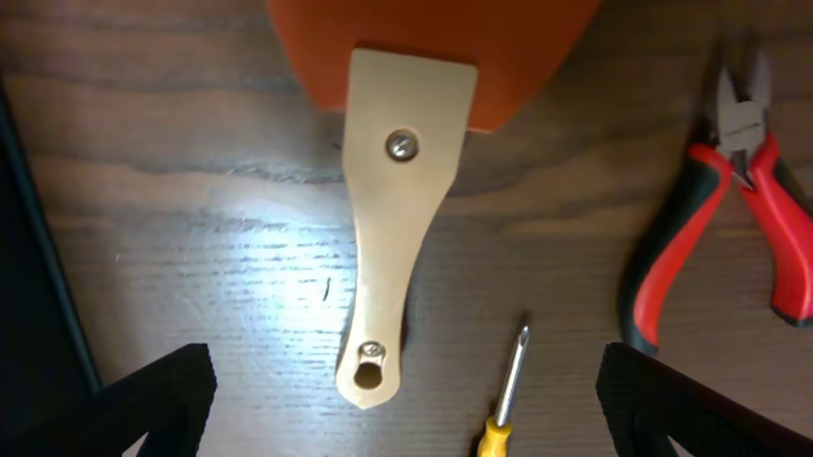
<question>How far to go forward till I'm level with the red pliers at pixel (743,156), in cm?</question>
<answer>5.2 cm</answer>
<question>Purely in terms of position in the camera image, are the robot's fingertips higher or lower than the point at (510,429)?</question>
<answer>higher</answer>
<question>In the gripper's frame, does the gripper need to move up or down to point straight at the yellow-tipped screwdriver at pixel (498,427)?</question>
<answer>down</answer>
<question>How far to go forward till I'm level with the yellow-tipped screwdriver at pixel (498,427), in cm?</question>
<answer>5.1 cm</answer>
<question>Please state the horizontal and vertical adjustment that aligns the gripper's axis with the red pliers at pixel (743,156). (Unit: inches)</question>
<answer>right: 4.1 in and up: 1.5 in</answer>
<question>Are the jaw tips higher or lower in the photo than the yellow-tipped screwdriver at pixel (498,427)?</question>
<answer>higher</answer>
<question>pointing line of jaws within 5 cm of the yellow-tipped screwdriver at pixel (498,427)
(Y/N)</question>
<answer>N</answer>
